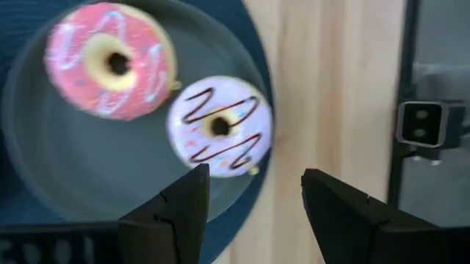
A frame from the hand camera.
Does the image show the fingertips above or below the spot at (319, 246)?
Above.
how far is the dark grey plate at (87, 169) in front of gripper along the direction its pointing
6.8 centimeters.
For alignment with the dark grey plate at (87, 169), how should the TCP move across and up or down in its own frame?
12.8 centimeters left / 3.4 centimeters down.
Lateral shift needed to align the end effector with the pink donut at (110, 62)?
10.0 centimeters left.
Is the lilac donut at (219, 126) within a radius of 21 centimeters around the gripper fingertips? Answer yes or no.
Yes.
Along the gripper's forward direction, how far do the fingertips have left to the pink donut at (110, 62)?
7.7 centimeters.
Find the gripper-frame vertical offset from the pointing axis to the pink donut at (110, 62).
4.6 centimeters up.
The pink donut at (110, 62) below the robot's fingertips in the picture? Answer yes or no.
No.
